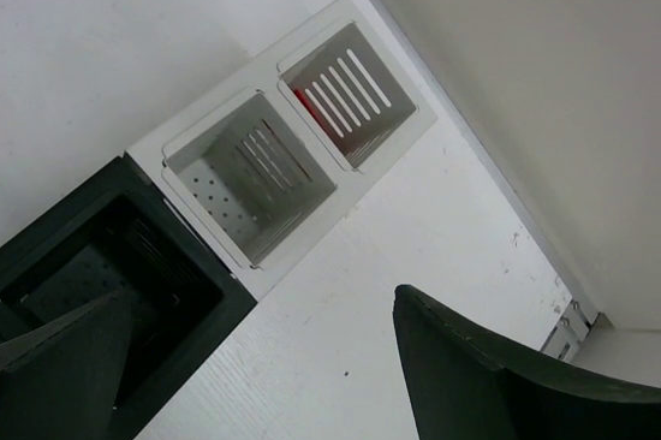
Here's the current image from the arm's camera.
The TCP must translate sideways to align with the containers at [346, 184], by 4.8 cm right.
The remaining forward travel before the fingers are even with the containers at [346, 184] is 13.2 cm.
